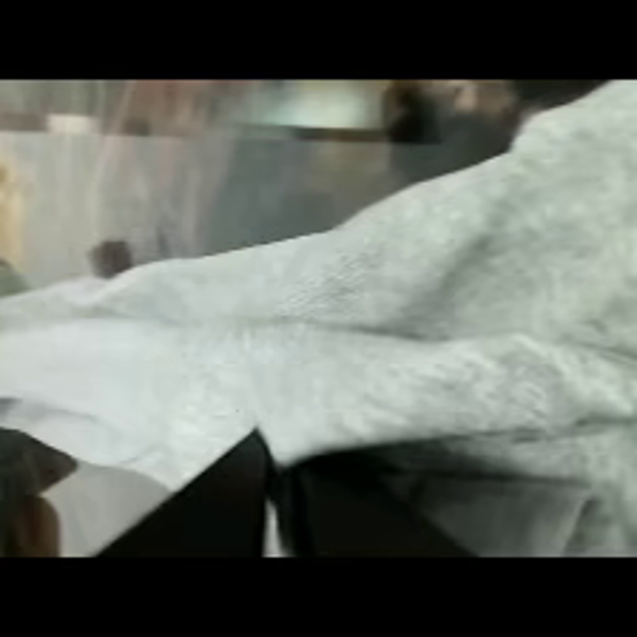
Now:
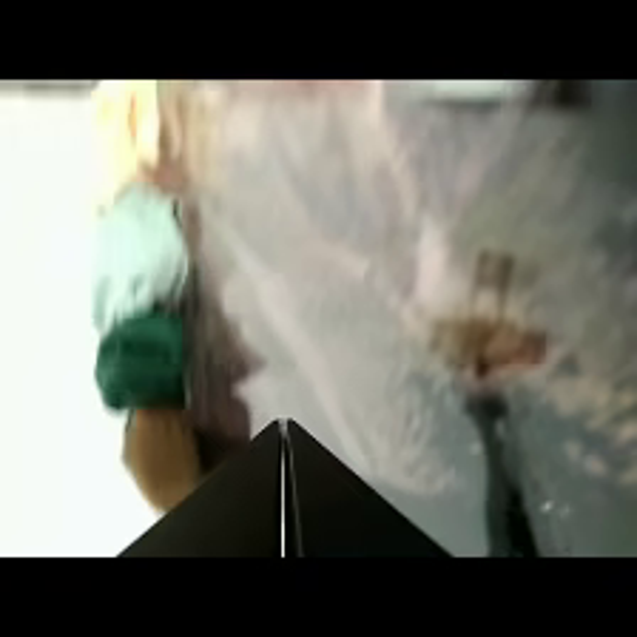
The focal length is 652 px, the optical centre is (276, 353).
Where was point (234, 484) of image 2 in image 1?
on the gripper
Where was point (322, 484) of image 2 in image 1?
on the gripper
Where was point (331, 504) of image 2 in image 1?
on the gripper
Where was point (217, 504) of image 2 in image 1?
on the gripper
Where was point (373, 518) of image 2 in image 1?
on the gripper
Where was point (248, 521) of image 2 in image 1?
on the gripper
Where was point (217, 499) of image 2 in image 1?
on the gripper
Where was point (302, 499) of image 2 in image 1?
on the gripper
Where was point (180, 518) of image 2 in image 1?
on the gripper
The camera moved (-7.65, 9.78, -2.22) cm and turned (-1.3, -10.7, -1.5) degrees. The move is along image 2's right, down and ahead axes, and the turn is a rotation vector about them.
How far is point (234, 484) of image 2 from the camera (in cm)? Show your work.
Same point in image 1: it moves with the camera, so can't triangulate
Estimated depth: about 15.0 cm
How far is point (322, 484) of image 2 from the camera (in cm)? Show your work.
Same point in image 1: it moves with the camera, so can't triangulate
Estimated depth: about 15.0 cm
